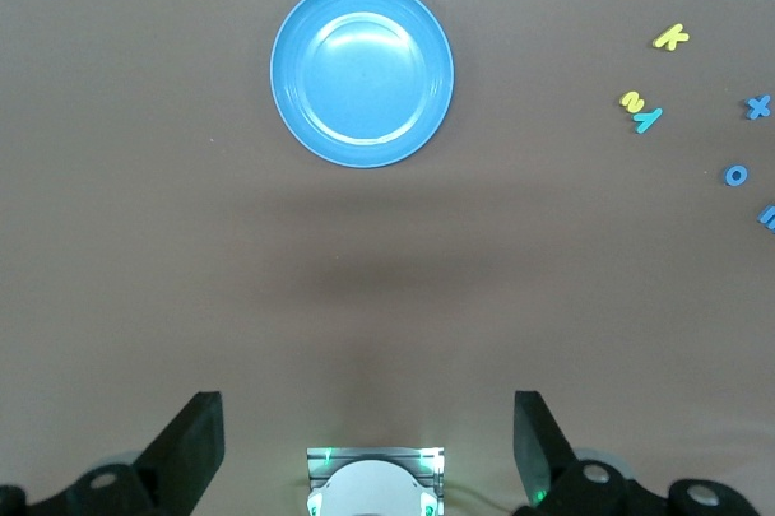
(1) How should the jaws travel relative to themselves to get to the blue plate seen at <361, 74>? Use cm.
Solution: Left: 3.5 cm, up: 18.5 cm, forward: 40.2 cm
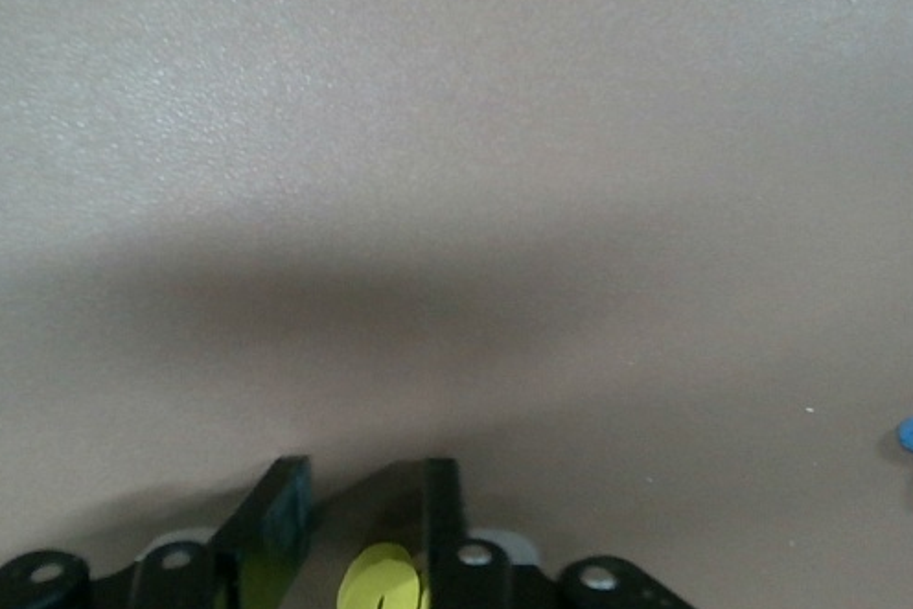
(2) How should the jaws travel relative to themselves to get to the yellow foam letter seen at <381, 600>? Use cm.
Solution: Right: 0.5 cm, down: 1.9 cm, back: 1.0 cm
